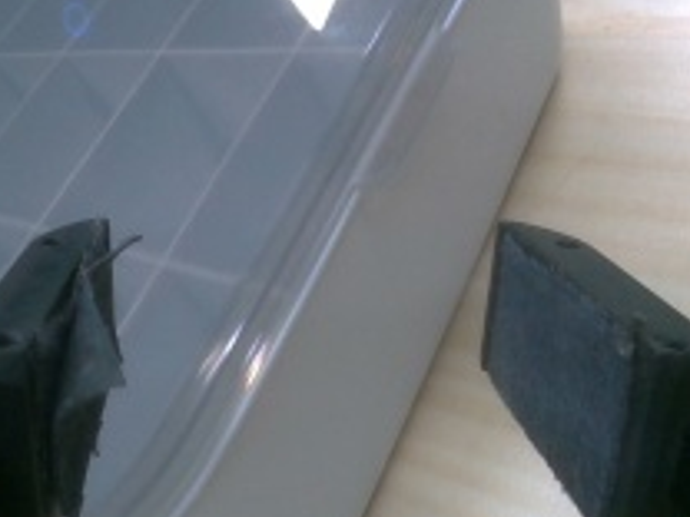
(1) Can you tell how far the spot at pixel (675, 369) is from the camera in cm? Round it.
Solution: 7 centimetres
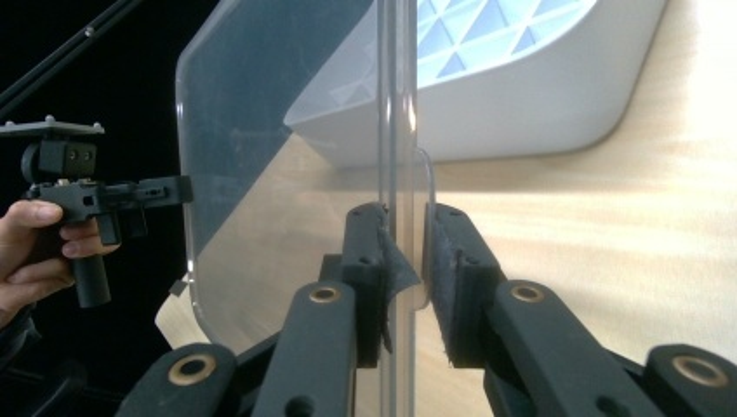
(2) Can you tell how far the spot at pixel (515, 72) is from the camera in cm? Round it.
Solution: 20 centimetres
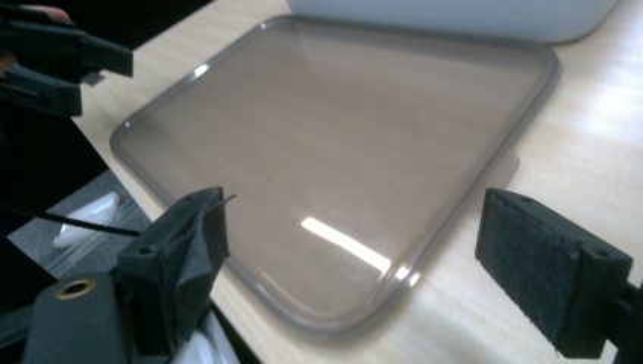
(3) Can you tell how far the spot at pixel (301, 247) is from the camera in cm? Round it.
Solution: 18 centimetres
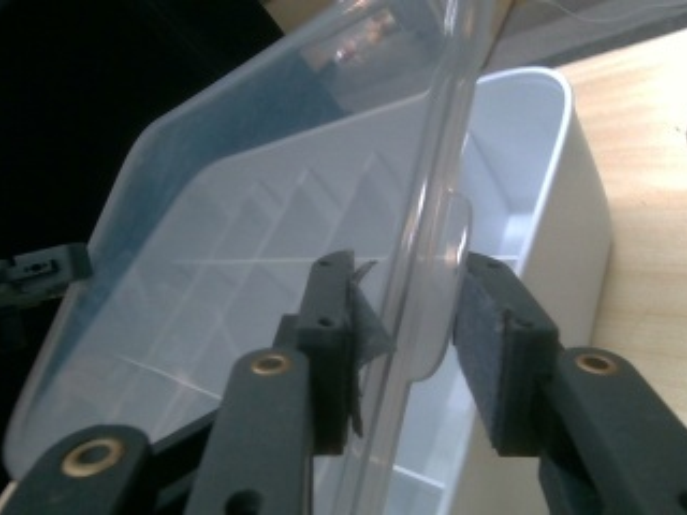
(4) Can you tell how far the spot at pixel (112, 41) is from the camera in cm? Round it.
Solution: 119 centimetres
